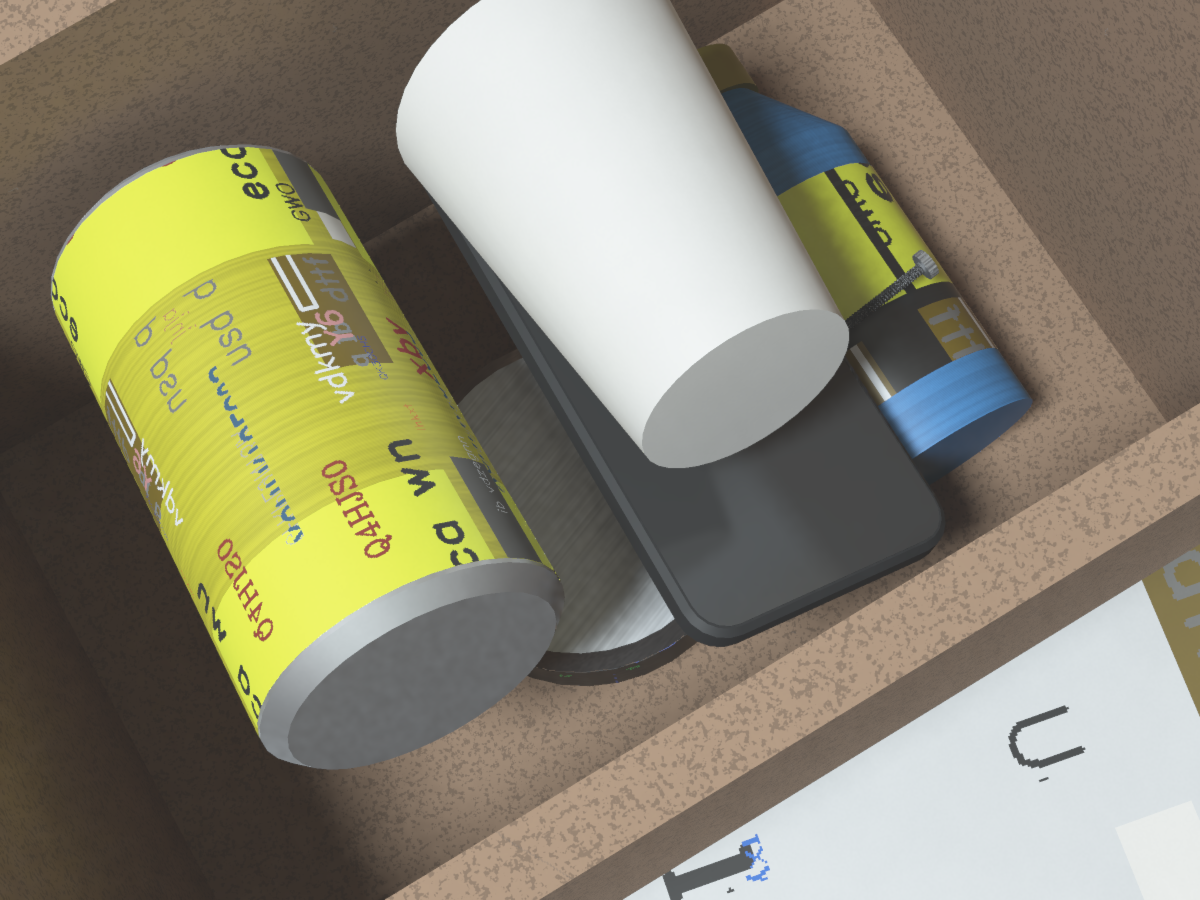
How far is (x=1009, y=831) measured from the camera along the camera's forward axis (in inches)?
19.57

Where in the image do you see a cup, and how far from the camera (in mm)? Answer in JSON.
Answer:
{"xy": [625, 217], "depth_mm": 385}

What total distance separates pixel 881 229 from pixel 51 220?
19.5 centimetres

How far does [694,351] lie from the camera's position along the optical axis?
0.375m

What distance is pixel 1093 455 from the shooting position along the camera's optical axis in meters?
0.516

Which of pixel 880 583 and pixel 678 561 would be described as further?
pixel 880 583

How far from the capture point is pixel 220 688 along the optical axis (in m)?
0.514

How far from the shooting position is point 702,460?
0.411 meters

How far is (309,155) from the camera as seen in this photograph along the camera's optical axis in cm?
47.9

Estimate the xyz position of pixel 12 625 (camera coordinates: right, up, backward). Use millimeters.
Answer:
(-137, -41, -461)

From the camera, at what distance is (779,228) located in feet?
1.286

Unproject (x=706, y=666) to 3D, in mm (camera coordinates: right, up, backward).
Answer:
(27, -56, -509)

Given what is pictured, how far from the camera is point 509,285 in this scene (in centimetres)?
41.3

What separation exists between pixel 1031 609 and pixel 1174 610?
0.506 feet

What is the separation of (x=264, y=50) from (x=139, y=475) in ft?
0.315

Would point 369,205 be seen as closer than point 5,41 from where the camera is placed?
No

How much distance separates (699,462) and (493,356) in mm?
134
